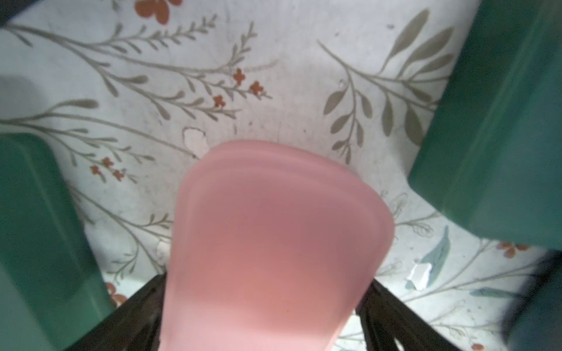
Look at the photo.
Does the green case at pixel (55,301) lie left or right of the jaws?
Left.
